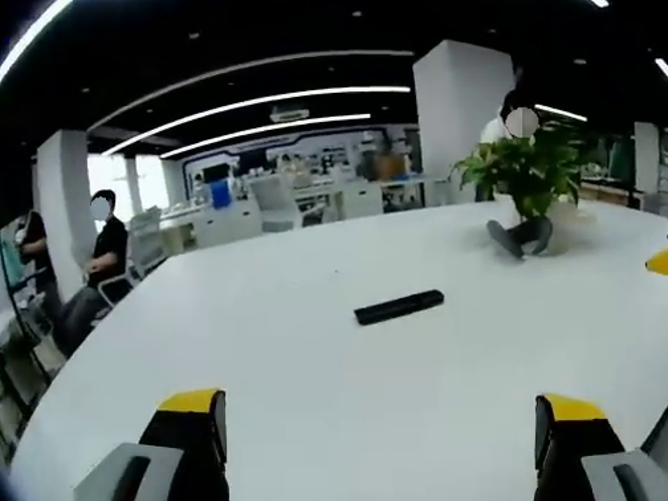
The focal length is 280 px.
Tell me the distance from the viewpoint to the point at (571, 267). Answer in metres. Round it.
0.4 m
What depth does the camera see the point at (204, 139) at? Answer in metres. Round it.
5.1 m
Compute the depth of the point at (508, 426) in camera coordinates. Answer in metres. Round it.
0.2 m
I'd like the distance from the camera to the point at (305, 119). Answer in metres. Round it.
5.3 m
